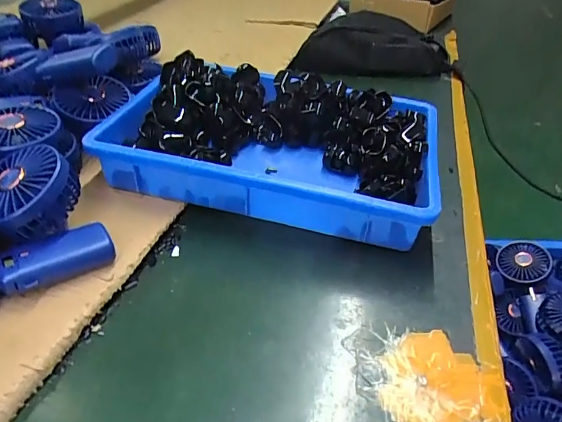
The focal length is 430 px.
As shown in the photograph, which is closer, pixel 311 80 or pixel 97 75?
pixel 97 75

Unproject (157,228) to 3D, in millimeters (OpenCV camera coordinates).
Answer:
(-126, 18, 441)

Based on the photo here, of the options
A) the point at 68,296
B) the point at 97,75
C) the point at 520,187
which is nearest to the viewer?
the point at 68,296

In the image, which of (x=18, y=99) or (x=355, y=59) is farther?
(x=355, y=59)

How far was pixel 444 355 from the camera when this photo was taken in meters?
0.350

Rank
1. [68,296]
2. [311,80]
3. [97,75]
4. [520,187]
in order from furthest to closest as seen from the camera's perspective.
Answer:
[520,187]
[311,80]
[97,75]
[68,296]

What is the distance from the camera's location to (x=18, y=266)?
0.359 m

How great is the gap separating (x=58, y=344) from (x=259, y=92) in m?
0.383

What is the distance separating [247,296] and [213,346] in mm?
57

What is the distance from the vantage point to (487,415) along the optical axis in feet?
1.019

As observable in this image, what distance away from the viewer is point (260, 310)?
15.16 inches

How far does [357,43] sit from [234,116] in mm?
349

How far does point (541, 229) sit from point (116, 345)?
1705mm

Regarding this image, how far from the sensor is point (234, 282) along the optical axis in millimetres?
415

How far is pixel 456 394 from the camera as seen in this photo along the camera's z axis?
0.324 meters

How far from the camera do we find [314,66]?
2.616 ft

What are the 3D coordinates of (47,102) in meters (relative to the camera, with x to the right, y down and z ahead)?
(-0.274, -0.127, 0.506)

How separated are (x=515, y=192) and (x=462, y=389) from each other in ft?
4.941

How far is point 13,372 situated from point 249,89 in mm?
406

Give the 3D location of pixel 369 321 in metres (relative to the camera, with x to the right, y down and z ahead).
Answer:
(0.077, 0.097, 0.378)

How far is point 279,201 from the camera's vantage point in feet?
1.403

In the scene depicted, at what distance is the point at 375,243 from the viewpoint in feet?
1.437

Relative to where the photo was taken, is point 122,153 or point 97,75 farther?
point 97,75
